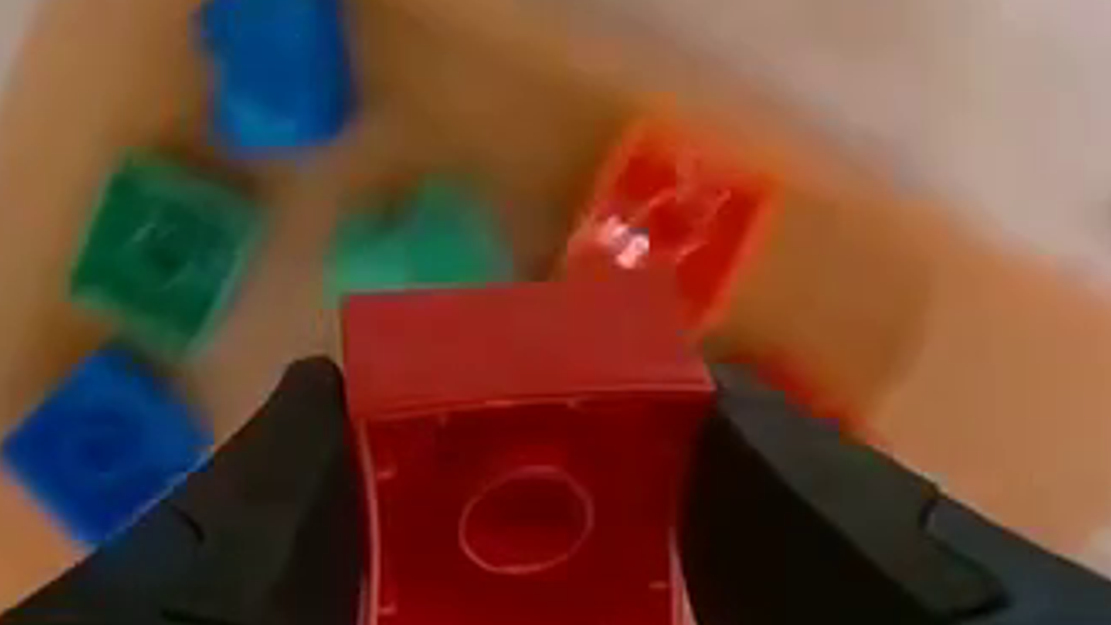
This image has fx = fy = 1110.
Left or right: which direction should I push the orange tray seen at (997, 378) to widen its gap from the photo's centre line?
right
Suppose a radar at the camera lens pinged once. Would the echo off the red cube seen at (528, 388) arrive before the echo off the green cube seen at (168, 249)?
yes
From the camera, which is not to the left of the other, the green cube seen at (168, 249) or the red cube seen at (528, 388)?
the red cube
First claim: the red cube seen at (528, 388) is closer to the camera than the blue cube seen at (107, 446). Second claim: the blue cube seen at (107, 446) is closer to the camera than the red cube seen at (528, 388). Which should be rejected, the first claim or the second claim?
the second claim
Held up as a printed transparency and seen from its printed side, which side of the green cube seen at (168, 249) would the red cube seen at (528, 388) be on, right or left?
right
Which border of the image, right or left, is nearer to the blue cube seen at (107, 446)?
left
